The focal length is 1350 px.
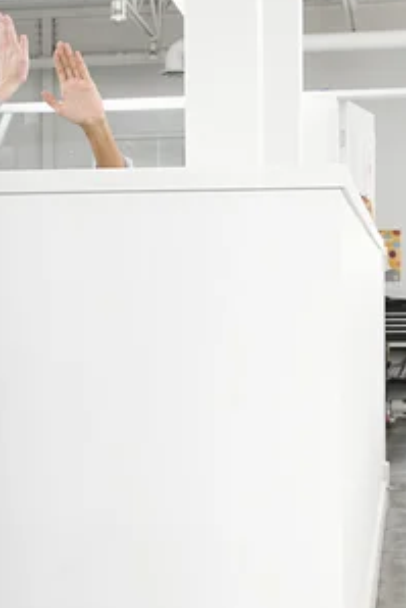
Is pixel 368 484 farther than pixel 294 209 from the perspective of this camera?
Yes

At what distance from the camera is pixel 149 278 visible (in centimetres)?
263

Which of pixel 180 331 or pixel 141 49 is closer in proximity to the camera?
pixel 180 331

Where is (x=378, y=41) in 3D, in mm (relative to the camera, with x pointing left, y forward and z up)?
(-1479, 11499, 2214)

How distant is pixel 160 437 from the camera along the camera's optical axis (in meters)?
2.64

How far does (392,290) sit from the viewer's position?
42.7 ft

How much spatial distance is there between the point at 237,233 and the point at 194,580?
677mm

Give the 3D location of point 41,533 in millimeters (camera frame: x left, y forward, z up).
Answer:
(318, 2657, -454)

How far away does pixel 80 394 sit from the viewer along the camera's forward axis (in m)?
2.65

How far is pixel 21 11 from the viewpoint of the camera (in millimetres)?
13517

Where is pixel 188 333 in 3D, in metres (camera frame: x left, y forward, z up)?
(0.03, 2.63, -0.06)

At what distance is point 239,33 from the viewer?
3.26 m

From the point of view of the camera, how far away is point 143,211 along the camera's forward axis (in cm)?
262

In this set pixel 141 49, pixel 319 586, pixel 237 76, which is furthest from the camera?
pixel 141 49

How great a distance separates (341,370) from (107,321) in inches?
18.8

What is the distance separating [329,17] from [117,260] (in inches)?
428

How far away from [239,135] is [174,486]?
1.00 meters

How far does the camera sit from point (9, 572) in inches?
105

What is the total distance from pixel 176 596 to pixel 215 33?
1.39 m

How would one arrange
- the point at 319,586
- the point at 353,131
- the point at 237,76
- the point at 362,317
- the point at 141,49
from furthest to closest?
the point at 141,49 > the point at 353,131 > the point at 362,317 > the point at 237,76 > the point at 319,586

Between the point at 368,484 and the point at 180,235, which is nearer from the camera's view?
the point at 180,235

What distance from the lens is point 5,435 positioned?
2.67m

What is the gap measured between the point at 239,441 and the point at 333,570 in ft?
0.99
